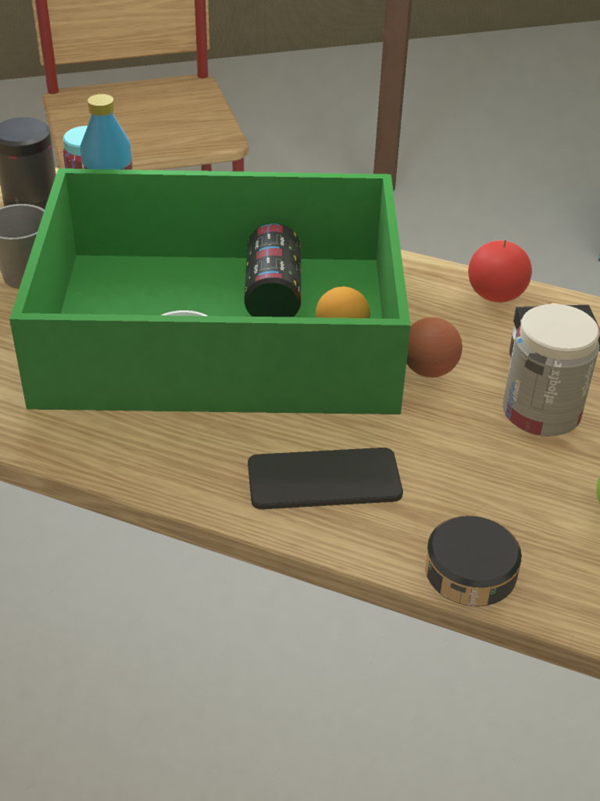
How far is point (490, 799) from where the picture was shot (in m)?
1.83

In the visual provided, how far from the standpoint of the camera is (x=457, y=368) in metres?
1.24

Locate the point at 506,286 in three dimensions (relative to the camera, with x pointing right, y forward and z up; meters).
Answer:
(0.243, 1.294, 0.134)

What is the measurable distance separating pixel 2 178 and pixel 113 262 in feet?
0.65

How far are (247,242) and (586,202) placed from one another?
2153 mm

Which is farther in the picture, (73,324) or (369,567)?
(73,324)

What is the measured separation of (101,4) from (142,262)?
1497mm

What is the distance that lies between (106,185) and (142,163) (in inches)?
47.33

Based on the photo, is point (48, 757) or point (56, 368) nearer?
point (56, 368)

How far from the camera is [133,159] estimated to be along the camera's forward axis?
2.49 m

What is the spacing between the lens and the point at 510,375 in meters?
1.15

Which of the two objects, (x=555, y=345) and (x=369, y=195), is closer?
(x=555, y=345)

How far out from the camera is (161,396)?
1161 mm

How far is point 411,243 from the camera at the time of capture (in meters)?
3.09

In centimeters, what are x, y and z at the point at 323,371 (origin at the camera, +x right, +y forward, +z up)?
(2.4, 113.8, 3.0)

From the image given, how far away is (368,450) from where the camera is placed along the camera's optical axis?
1123mm

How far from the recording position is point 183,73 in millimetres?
3882
